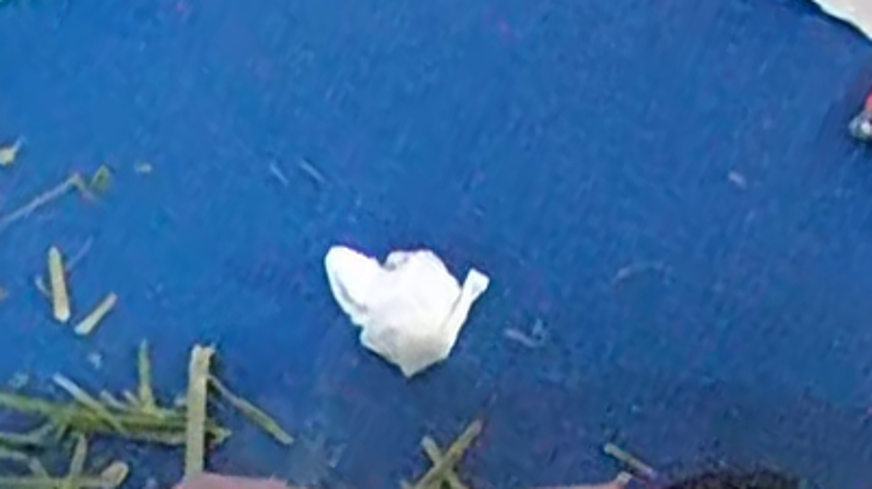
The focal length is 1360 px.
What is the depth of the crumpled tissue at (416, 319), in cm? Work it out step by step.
Edge pixels: (328, 284), (489, 284)
Physical span ~ 5.5 cm
Span in pixels = 489 - 328 = 161 px
Distance = focal length * physical span / span in pixels = 1360 * 5.5 / 161 = 46.5 cm
